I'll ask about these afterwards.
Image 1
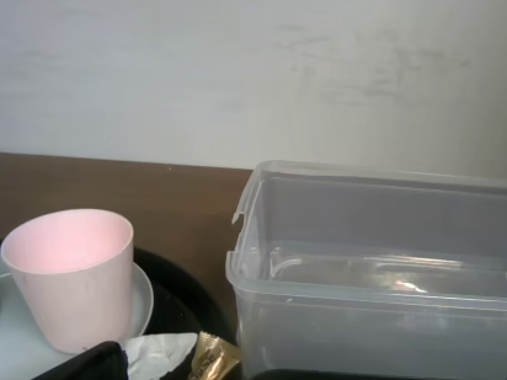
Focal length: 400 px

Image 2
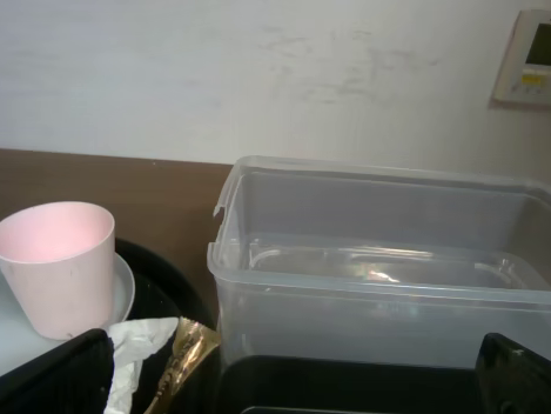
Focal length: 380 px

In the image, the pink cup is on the left.
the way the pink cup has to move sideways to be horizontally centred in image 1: right.
